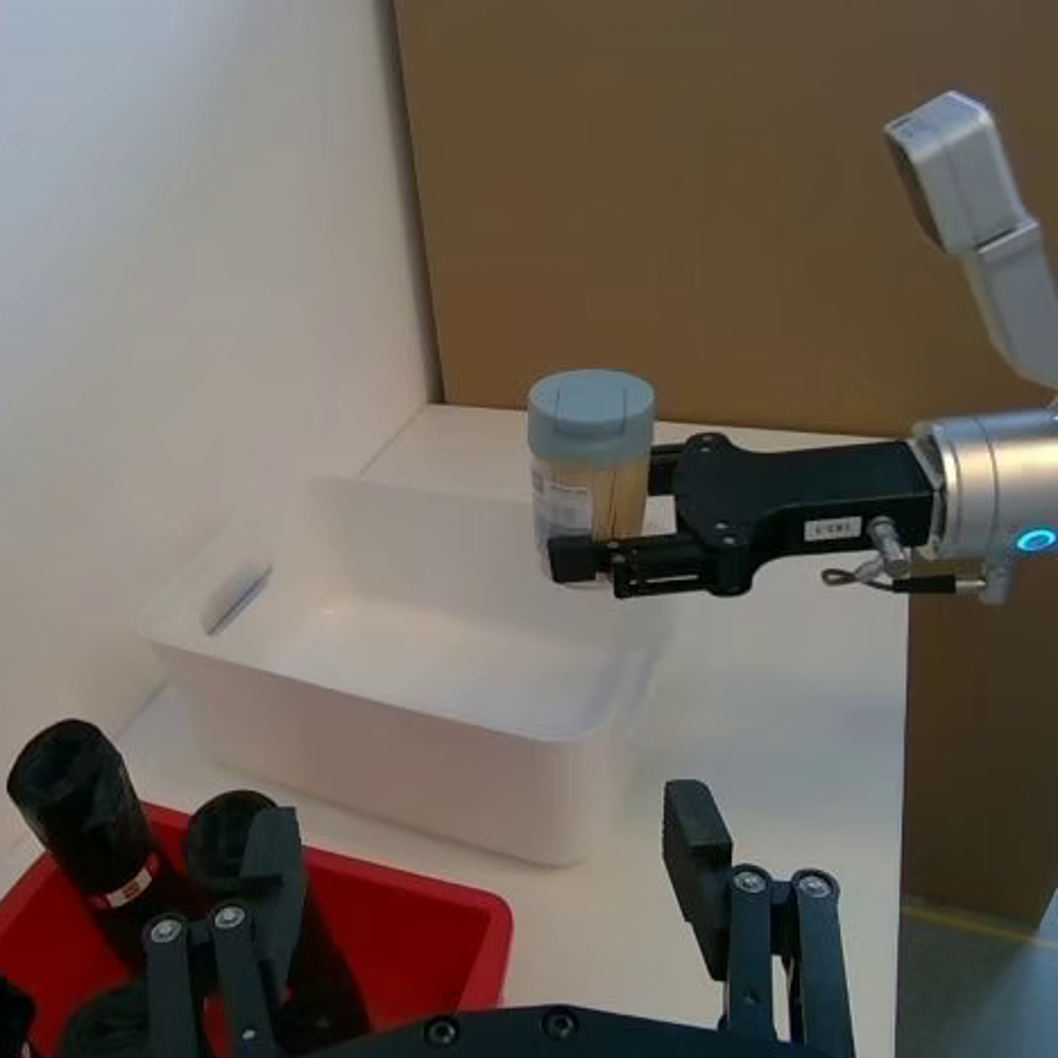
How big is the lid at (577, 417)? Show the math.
True size ≈ 4.9 cm
Endpoints: (529, 417), (653, 417)
Size in the image = 653 - 529 = 124 px
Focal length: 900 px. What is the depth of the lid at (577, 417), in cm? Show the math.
Distance from the camera = focal length · true size / size in the image = 900 · 4.9 / 124 = 35.6 cm
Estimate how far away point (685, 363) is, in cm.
89.0
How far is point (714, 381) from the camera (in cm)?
88.8
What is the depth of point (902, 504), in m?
0.339
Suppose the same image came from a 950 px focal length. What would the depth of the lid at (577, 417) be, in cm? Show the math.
Distance from the camera = focal length · true size / size in the image = 950 · 4.9 / 124 = 37.5 cm
